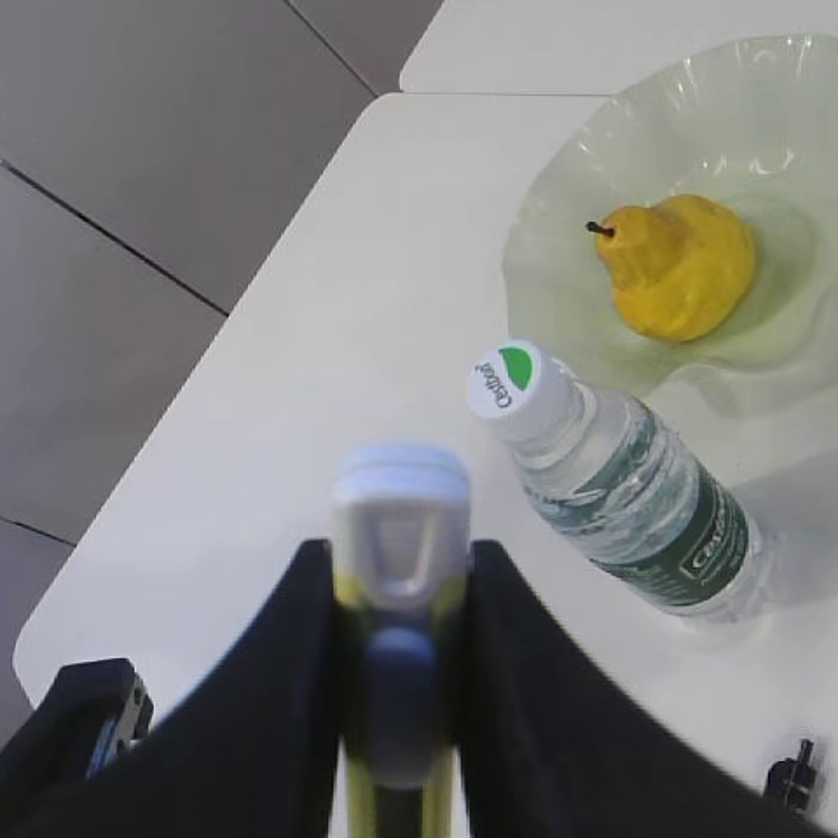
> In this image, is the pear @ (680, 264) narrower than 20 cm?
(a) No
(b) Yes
b
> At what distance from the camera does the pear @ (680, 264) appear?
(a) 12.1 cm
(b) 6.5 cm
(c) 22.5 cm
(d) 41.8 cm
d
